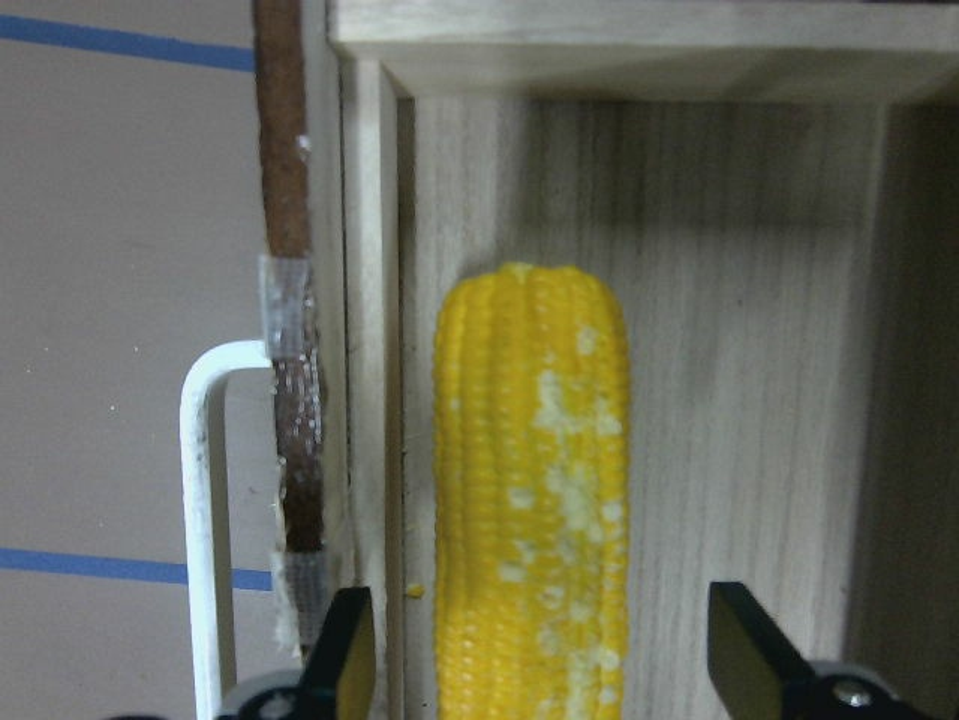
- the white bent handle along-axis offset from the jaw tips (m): 0.02
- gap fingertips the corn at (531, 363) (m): 0.06
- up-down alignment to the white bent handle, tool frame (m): 0.05 up
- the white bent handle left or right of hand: left
